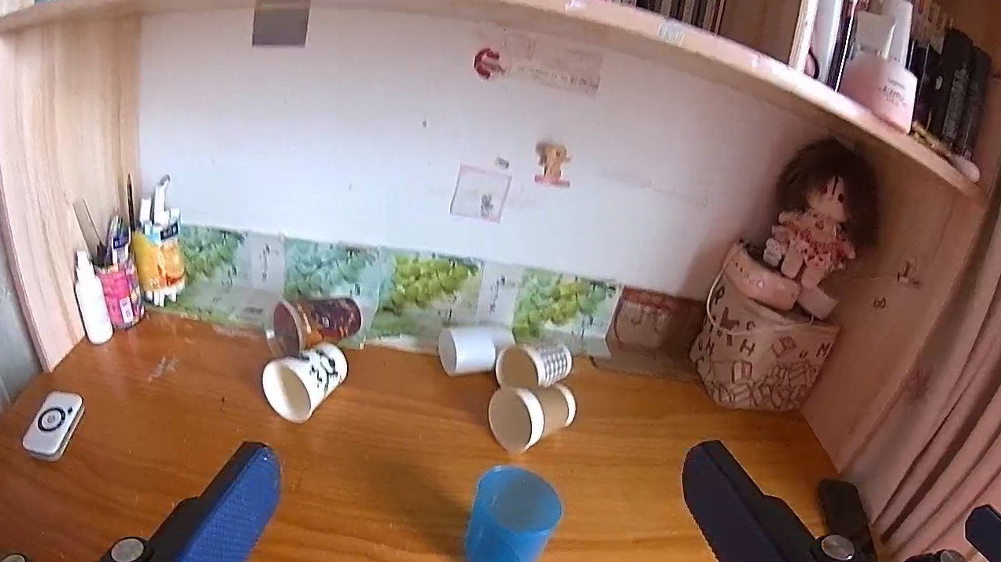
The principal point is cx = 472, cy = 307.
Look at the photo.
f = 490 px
### Please state where the kraft cup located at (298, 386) is relative to the camera as three numbers (x, y, z) in millimetres, using axes x right, y down, z forward.
-196, 87, 504

